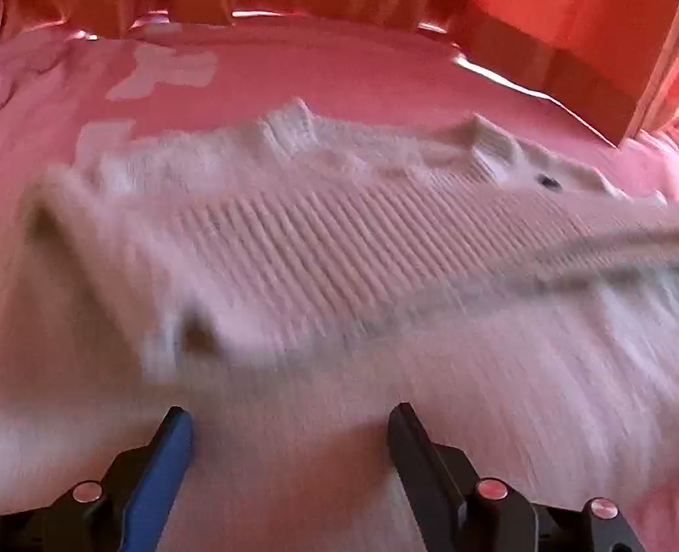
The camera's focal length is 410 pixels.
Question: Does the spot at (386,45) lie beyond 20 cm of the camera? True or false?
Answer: True.

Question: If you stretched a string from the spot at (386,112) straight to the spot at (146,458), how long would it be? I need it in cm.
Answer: 30.7

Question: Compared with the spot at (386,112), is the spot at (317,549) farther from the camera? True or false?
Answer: False.

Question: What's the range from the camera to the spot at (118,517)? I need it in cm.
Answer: 6.1

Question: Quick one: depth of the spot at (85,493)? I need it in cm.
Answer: 6.4

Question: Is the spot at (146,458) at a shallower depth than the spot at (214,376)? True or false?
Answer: True.

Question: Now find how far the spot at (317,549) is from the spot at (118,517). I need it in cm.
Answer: 6.8

